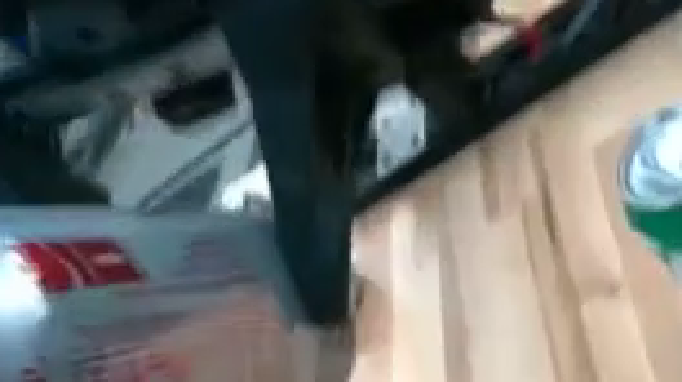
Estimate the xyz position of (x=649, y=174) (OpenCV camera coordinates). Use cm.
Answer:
(12.7, -0.7, 33.8)

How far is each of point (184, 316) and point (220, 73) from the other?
0.10 m

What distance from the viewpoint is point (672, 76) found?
0.56m

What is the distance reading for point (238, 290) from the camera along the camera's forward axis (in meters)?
0.18

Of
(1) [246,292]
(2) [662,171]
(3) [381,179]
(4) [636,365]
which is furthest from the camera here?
(3) [381,179]

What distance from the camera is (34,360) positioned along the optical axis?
0.440ft

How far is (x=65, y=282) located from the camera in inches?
5.67

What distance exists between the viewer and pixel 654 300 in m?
0.45

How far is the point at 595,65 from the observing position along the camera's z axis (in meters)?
0.62

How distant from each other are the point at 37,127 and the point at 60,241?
109mm

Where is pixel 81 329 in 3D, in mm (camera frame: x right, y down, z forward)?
(-43, 23, 142)

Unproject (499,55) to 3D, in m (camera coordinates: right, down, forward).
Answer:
(0.127, -0.106, 0.672)

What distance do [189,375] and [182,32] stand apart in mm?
103

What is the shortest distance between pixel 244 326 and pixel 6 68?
4.38 inches

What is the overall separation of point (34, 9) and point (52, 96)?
0.081 ft

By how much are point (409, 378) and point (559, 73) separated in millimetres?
255

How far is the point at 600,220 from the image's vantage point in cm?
52.0

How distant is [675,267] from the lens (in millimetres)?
348

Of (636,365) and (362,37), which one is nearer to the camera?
(362,37)

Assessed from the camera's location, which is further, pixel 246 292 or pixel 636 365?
pixel 636 365

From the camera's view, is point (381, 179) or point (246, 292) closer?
point (246, 292)

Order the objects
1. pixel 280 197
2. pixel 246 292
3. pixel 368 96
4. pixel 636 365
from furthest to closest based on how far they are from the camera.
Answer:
1. pixel 636 365
2. pixel 368 96
3. pixel 280 197
4. pixel 246 292

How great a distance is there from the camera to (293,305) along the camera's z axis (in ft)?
0.62
